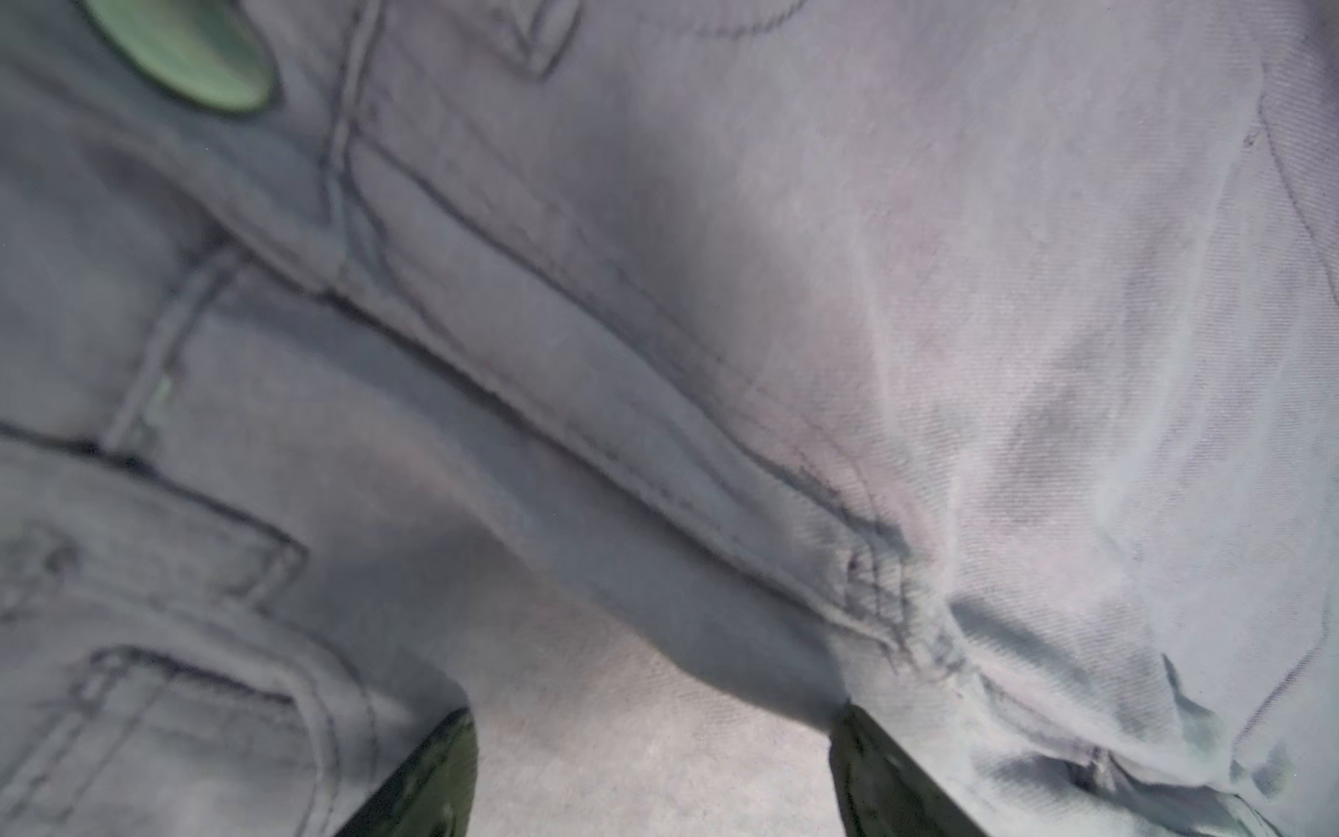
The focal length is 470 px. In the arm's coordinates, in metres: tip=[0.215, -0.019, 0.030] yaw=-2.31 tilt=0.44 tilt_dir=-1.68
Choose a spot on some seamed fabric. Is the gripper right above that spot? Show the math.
Seamed fabric: at (796, 291)
Going straight down, the gripper lands at: (634, 696)
Error right in the image ~ 0.035 m
Error up in the image ~ 0.079 m
Image right, in the arm's axes = (cos(yaw), sin(yaw)) = (cos(-2.31), sin(-2.31)) = (-0.674, -0.739)
Image up, in the arm's axes = (-sin(yaw), cos(yaw)) = (0.739, -0.674)
Move = error right * image right + error up * image up = 0.035 * (-0.674, -0.739) + 0.079 * (0.739, -0.674) = (0.035, -0.079) m
Target = tip + move = (0.215, -0.019) + (0.035, -0.079) = (0.250, -0.098) m
Distance to move = sqrt(0.035**2 + (-0.079)**2) = 0.086 m
Lined up (within 0.02 m)? 0.086 >= 0.02, so no
